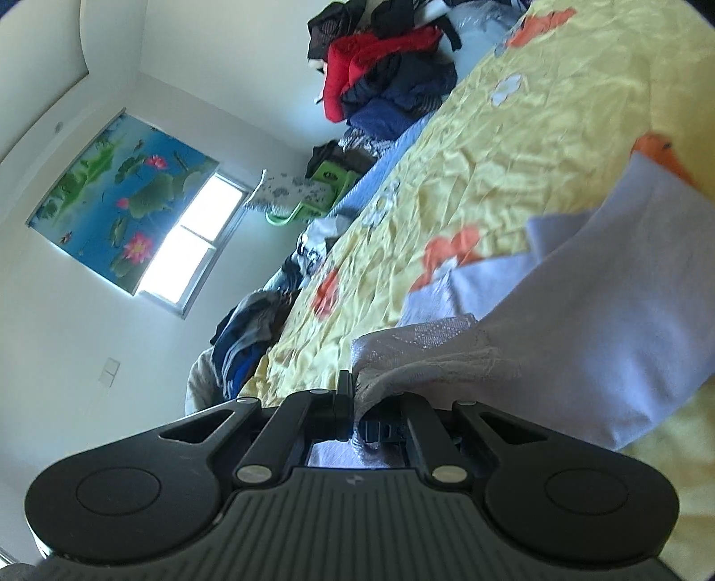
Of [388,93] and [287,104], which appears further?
[287,104]

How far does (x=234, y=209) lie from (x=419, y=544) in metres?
2.618

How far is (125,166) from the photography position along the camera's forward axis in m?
2.008

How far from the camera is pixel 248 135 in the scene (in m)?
2.572

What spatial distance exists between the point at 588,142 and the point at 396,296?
24.4 centimetres

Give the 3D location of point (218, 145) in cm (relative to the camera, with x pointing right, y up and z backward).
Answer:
(-111.9, 128.4, -242.2)

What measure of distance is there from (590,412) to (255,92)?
9.407ft

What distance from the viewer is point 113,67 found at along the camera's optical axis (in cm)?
172.0

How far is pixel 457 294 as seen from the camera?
252 mm

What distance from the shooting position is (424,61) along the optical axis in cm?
112.9

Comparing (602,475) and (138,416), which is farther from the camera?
(138,416)

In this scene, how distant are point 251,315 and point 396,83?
1096 mm

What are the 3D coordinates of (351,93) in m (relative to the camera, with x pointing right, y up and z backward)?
(-0.004, 0.918, -1.293)

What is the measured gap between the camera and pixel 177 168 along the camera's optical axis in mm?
2209

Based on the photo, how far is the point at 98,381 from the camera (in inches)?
65.29

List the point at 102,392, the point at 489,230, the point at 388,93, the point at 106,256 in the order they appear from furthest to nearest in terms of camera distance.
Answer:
the point at 106,256
the point at 102,392
the point at 388,93
the point at 489,230

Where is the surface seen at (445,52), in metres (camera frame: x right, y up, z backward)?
(0.423, 1.107, -1.155)

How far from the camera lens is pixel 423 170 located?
47.1 centimetres

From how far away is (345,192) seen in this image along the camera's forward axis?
7.004 feet

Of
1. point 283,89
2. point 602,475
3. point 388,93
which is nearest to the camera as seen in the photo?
point 602,475

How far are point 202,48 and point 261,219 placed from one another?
1.573 metres

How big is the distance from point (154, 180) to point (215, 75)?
1021 mm

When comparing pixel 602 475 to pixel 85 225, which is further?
pixel 85 225
